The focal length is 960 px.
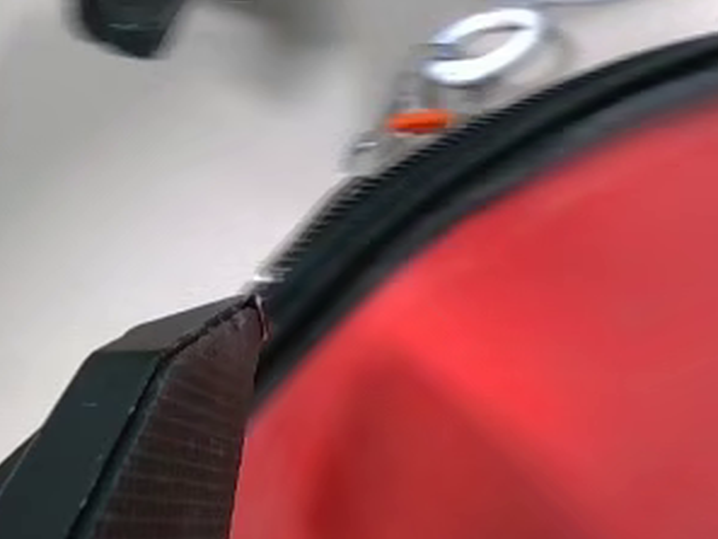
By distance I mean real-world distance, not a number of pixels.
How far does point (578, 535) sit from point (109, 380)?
53 millimetres

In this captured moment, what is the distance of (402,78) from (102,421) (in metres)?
0.12

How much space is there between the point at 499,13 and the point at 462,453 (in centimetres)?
9.1

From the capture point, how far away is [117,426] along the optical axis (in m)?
0.07

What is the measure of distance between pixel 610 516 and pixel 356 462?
0.03m

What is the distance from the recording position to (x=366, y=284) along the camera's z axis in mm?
120

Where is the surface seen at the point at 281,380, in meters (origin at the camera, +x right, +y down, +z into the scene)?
(-0.009, 0.013, 0.115)

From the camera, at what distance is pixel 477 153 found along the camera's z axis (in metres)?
0.13

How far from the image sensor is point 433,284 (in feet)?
0.39

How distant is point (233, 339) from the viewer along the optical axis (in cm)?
9.6

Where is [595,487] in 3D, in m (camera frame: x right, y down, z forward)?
(0.026, 0.024, 0.103)

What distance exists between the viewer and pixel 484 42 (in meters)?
0.17

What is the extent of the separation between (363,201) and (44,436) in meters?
0.06

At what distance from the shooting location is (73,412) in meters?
0.07

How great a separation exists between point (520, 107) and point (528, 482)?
0.175 feet

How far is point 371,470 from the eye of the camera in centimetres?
11.1

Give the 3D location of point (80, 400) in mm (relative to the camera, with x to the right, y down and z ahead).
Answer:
(-21, 10, 76)

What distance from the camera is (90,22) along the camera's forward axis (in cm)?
14.7
